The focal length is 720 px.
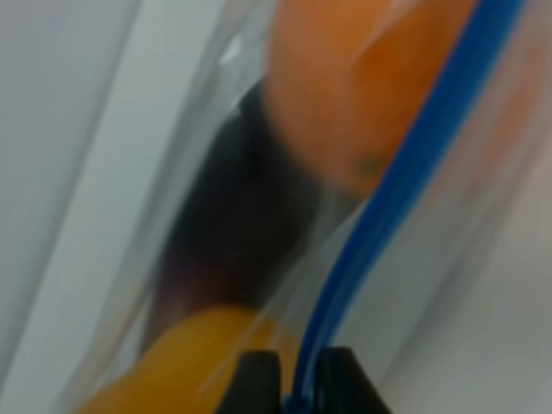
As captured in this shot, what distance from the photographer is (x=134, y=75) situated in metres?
0.36

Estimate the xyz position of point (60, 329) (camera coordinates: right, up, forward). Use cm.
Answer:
(-10.5, -6.0, 35.1)

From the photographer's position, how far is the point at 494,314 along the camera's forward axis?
0.16m

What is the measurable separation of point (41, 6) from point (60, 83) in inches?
1.62

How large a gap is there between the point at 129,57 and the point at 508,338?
26.6cm

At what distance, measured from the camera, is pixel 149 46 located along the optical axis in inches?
13.93

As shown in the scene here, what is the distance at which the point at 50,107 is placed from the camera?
403 mm

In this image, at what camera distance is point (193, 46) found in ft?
1.06

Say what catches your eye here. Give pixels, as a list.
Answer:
- blue zip strip (417, 140)

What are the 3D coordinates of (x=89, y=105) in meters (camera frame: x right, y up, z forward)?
(-0.104, 0.057, 0.404)

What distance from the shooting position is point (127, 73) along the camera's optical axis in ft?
1.20

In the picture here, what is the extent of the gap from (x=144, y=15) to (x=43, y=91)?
0.08 metres

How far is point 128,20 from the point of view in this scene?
39.5 centimetres

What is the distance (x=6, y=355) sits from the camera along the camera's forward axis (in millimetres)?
418

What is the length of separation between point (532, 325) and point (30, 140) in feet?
1.06
